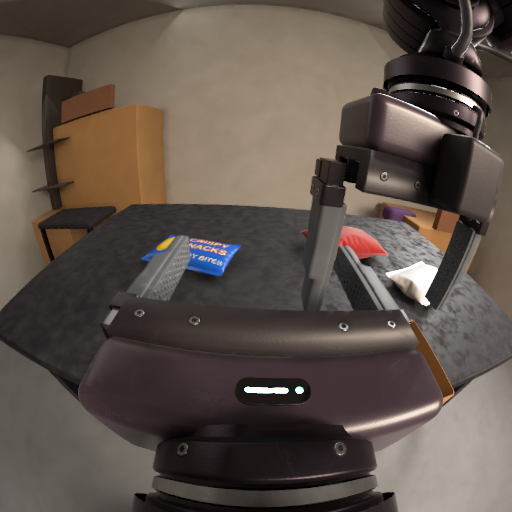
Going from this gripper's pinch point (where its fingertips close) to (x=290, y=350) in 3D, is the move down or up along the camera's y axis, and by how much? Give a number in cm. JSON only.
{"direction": "down", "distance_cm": 3.1}

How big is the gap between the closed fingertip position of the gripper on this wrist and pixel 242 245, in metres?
0.69

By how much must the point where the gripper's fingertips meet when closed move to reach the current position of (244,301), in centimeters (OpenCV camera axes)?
(-3.5, 12.1, 40.9)

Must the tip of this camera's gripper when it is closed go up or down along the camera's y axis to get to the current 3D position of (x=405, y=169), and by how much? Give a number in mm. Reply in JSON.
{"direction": "up", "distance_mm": 37}

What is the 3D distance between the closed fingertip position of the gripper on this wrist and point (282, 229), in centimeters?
86.8

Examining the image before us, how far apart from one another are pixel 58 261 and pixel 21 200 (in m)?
1.63

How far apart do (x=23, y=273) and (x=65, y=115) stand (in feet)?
4.99

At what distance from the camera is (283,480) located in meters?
0.02

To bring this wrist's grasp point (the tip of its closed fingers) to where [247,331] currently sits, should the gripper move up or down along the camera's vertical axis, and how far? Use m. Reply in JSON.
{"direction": "down", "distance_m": 0.027}

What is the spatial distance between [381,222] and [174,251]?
141.3cm

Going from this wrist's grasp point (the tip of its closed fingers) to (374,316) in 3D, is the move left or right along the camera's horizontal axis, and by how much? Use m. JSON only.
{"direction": "right", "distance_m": 0.039}

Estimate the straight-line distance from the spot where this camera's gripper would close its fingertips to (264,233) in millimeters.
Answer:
805

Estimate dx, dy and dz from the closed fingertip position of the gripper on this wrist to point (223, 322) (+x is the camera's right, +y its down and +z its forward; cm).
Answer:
(-1.6, 2.5, -9.4)

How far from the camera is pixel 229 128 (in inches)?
67.51

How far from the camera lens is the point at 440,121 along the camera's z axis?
0.218ft

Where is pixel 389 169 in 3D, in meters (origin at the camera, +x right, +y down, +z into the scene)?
(0.059, -0.038, 0.082)

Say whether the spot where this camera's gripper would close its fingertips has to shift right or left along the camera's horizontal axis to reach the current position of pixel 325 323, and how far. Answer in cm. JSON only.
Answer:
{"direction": "right", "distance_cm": 1.8}

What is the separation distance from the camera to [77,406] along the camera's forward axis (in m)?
0.74

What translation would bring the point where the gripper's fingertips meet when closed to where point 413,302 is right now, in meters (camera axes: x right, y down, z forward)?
(0.496, 0.151, 0.415)

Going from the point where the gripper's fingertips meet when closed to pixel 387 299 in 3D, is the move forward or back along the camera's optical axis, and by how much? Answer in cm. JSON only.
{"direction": "back", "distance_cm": 6.1}
